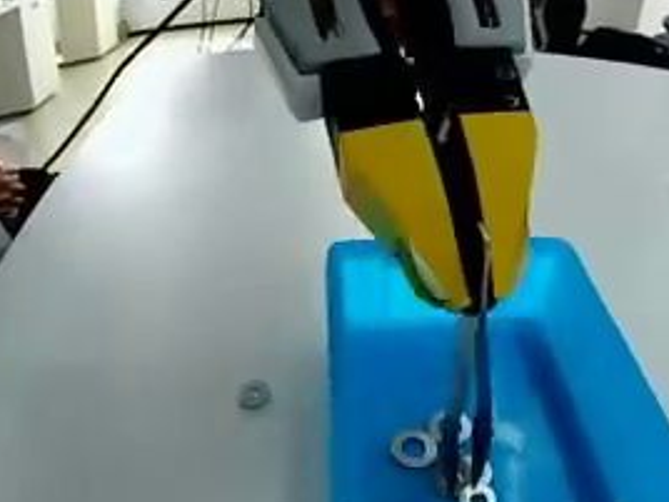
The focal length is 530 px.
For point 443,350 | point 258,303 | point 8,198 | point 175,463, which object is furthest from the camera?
point 8,198

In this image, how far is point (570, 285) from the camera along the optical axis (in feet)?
0.780

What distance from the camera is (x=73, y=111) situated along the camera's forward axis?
2782 millimetres

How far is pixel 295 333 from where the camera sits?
278mm

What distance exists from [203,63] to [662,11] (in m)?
4.120

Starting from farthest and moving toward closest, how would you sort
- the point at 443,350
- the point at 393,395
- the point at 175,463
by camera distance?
the point at 443,350 → the point at 393,395 → the point at 175,463

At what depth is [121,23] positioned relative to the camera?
3998 millimetres

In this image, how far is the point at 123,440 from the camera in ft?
0.737

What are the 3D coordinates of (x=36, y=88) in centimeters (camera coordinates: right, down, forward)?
(-198.2, -104.1, 291.6)

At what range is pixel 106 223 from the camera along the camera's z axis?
38.0cm

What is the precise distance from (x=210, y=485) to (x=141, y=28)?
4.698 meters

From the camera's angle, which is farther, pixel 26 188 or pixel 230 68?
pixel 26 188

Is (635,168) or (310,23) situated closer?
(310,23)

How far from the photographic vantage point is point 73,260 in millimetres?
342

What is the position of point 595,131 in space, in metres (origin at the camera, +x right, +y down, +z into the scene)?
(0.275, -0.135, 0.510)

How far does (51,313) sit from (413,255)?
272 mm

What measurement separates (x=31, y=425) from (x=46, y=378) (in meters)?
0.032

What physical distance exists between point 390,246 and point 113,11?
4587 millimetres

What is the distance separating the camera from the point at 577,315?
22.7 centimetres

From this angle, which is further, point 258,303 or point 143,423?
point 258,303

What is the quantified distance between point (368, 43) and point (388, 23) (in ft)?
0.039

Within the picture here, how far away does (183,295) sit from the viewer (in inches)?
12.09

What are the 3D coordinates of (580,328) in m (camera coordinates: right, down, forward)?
(0.113, 0.036, 0.224)
